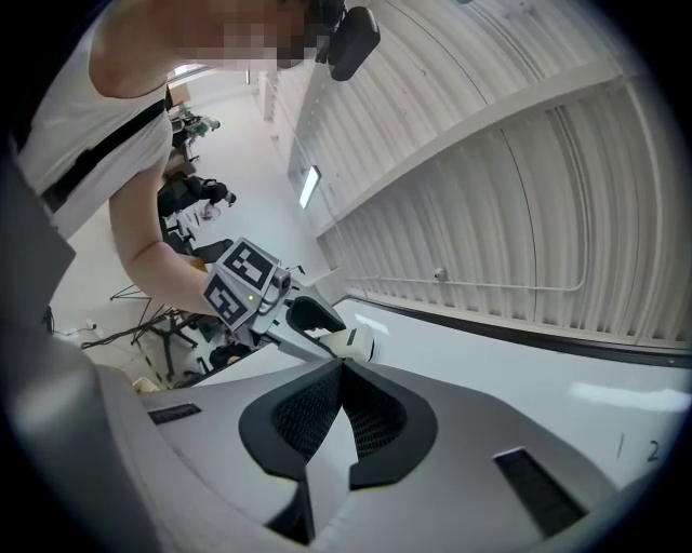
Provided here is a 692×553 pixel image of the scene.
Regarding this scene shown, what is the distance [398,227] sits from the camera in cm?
182.9

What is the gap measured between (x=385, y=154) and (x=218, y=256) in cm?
254.5

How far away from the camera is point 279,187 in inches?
137.14

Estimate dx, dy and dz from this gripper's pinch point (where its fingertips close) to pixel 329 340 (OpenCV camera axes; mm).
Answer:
(-17, 50, 133)

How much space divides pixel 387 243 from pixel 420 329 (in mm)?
2012

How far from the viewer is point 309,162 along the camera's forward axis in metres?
2.70

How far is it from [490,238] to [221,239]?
4.16 meters

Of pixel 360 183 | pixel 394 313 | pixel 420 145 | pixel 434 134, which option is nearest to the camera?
pixel 394 313

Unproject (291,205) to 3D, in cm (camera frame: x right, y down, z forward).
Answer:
(-126.5, -160.5, 360.6)

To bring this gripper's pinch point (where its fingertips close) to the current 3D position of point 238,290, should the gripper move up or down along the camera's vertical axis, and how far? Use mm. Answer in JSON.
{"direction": "up", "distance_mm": 36}

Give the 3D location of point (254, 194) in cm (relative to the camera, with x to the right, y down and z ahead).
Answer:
(-203.5, -177.6, 321.3)

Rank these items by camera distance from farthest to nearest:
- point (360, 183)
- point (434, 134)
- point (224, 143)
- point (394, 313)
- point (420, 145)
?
point (224, 143) > point (360, 183) > point (420, 145) > point (434, 134) > point (394, 313)

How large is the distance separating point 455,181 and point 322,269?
10.662 feet

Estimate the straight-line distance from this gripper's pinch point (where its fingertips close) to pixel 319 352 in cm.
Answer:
11.0

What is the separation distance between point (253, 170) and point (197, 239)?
201.8cm

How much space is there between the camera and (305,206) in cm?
287.3

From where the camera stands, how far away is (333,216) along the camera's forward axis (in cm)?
252.5

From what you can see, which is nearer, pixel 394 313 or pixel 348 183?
pixel 394 313

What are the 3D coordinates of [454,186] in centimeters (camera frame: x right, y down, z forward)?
(87.4, -69.7, 107.1)

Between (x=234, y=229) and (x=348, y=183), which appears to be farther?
(x=234, y=229)

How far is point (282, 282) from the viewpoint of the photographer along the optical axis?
21.6 centimetres

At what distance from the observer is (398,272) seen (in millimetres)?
2212

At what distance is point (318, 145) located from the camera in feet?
7.64

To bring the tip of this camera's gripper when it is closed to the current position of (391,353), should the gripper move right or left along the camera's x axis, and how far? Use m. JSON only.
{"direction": "right", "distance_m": 0.076}

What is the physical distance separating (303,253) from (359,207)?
1.91 m

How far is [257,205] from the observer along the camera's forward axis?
10.655ft
